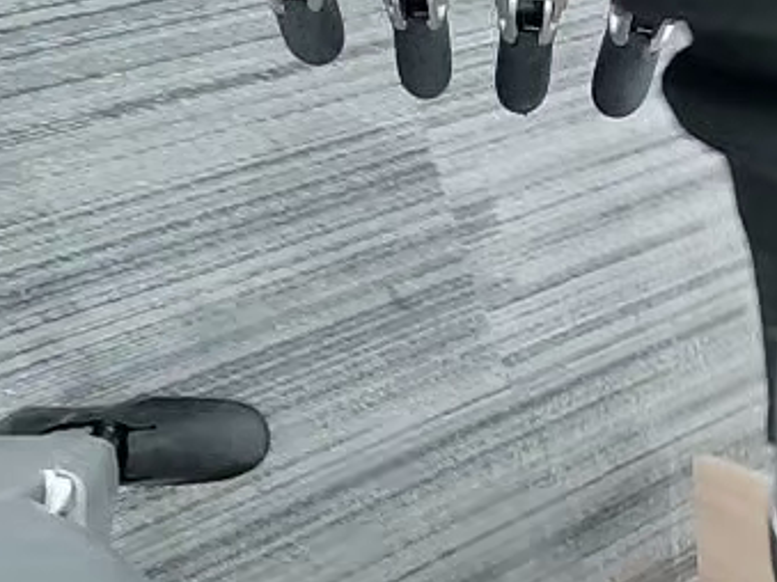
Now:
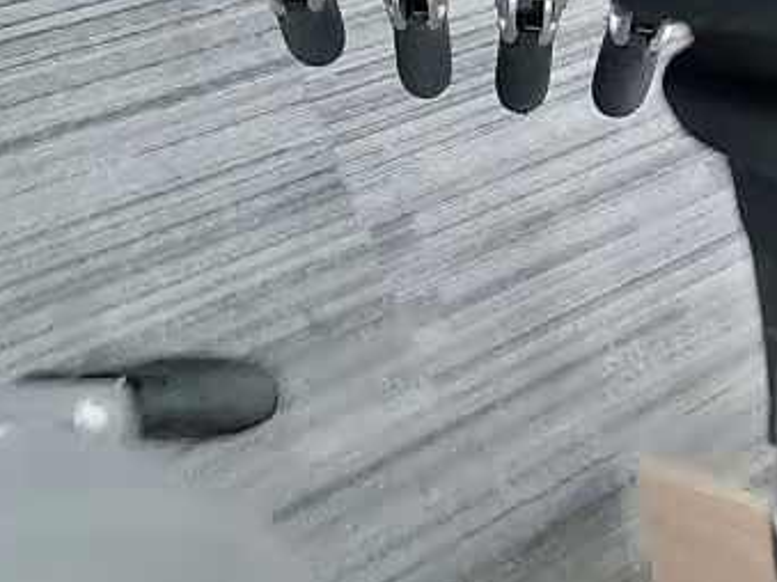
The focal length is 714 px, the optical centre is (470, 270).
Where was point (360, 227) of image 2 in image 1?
[447, 208]
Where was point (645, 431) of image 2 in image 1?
[698, 426]
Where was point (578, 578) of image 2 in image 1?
[626, 562]
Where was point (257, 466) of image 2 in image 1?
[334, 432]
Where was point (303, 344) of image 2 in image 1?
[385, 318]
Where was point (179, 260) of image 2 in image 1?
[273, 227]
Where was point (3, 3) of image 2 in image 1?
out of view
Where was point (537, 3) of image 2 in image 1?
on the gripper
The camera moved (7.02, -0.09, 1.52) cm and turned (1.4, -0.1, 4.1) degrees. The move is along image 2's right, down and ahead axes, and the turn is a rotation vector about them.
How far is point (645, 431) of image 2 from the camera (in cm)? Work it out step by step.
In image 1: (698, 426)
Lens distortion: small
Corrected for the turn = (698, 426) rotated by (-1.4, 0.1, -4.1) degrees = (712, 428)
Disparity in x = 712 - 645 = 67 px
Pixels from centre = 712 - 470 = 242 px
Depth = (focal length · move right - pixels from centre · move ahead) / disparity = (714 · 7.02 - 242 · 1.52) / 67 = (5012.28 - 367.84) / 67 = 4644.44 / 67 = 69.3 cm
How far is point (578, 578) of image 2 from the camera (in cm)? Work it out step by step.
In image 1: (626, 562)
Lens distortion: small
Corrected for the turn = (626, 562) rotated by (-1.4, 0.1, -4.1) degrees = (650, 571)
Disparity in x = 650 - 578 = 72 px
Pixels from centre = 650 - 470 = 180 px
Depth = (focal length · move right - pixels from centre · move ahead) / disparity = (714 · 7.02 - 180 · 1.52) / 72 = (5012.28 - 273.6) / 72 = 4738.68 / 72 = 65.8 cm
